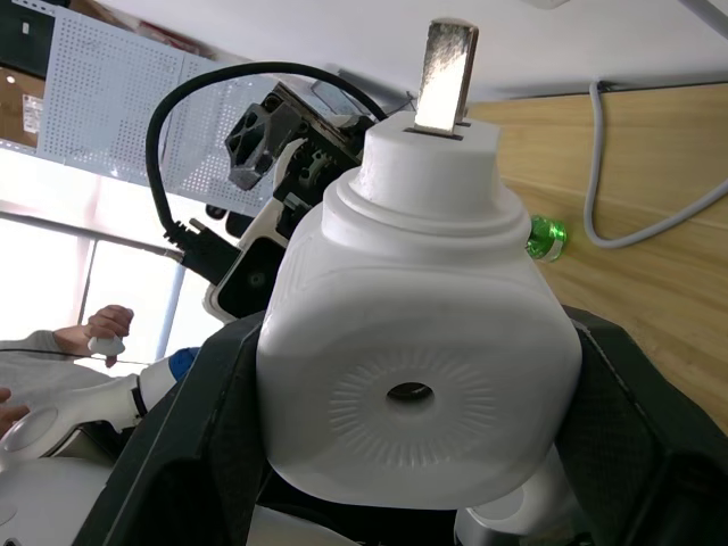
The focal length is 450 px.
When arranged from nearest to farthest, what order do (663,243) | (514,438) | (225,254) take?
(514,438)
(225,254)
(663,243)

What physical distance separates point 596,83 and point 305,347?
0.51 metres

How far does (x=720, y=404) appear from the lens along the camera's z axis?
293 millimetres

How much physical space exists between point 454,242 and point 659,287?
1.171 ft

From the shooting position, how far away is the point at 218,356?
0.251 ft

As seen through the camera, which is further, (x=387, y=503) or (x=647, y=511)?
(x=387, y=503)

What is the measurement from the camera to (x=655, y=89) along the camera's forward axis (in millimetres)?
389

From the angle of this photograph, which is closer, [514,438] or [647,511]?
[647,511]

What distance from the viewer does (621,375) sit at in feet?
0.22

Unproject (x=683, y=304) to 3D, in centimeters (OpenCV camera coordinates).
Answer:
(24.2, 2.2, 32.9)

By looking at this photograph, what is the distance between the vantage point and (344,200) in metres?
0.08

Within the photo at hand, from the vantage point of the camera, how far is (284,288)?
0.249 feet

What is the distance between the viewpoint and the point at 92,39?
1116mm

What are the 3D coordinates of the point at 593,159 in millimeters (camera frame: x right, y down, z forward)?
(228, -114, 433)

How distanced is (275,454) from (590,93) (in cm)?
49.9

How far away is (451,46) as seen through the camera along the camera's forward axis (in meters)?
0.07

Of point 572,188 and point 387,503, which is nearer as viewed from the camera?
point 387,503

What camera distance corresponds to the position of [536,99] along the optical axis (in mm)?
547

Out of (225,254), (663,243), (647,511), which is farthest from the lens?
(663,243)

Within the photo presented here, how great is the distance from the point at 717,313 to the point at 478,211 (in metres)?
0.33

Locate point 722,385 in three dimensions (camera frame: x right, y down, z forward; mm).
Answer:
(243, 74, 294)

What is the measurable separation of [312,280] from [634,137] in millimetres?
437

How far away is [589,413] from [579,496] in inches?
0.62
